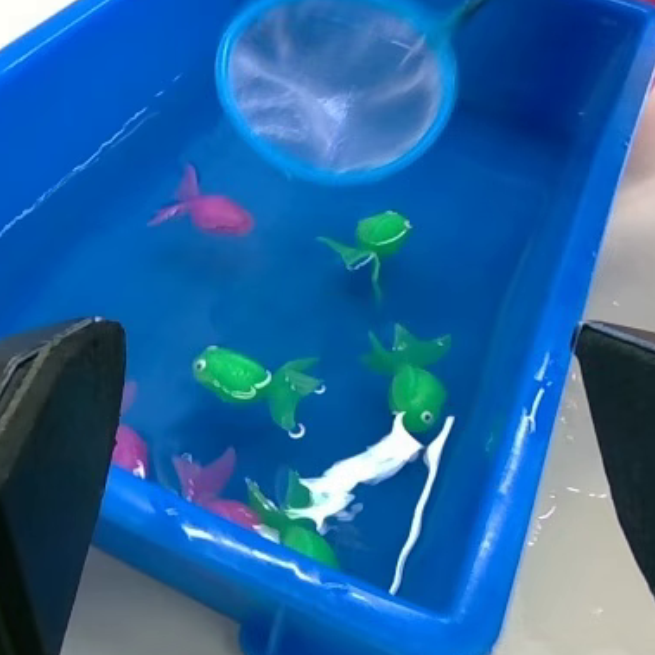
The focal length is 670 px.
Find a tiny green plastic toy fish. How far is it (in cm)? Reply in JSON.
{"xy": [379, 235], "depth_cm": 24.8}
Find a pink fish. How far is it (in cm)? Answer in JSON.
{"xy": [215, 211], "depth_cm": 25.8}
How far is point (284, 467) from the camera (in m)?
0.205
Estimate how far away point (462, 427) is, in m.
0.218
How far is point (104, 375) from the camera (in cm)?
8.9
